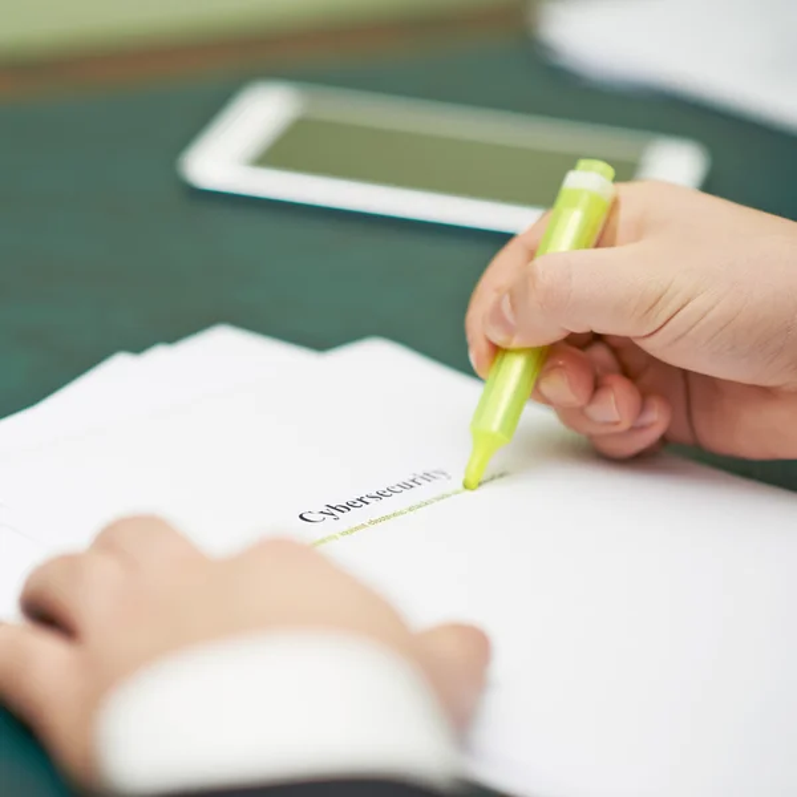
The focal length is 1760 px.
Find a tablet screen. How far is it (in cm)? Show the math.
Position in the image: (442, 156)
Edges: (259, 153), (636, 166)
Span in the image = √((636 - 259)² + (166 - 153)²) = 377 px
Actual span ≈ 14.4 cm
Distance = focal length × actual span / span in the image = 1760 × 14.4 / 377 = 67.2 cm
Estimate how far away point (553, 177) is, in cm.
65.6
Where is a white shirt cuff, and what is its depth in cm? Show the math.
Position in the image: (274, 717)
Edges: (96, 728), (441, 712)
Span in the image = √((441 - 96)² + (728 - 712)²) = 345 px
Actual span ≈ 7.4 cm
Distance = focal length × actual span / span in the image = 1760 × 7.4 / 345 = 37.8 cm
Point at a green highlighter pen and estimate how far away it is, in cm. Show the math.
Position in the image: (528, 363)
Edges: (469, 488), (599, 161)
Span in the image = √((599 - 469)² + (488 - 161)²) = 352 px
Actual span ≈ 10.1 cm
Distance = focal length × actual span / span in the image = 1760 × 10.1 / 352 = 50.5 cm
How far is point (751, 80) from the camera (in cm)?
74.5
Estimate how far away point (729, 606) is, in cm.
44.5
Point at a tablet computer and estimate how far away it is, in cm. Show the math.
Position in the image: (415, 157)
Edges: (191, 145), (706, 169)
Span in the image = √((706 - 191)² + (169 - 145)²) = 516 px
Actual span ≈ 19.7 cm
Distance = focal length × actual span / span in the image = 1760 × 19.7 / 516 = 67.2 cm
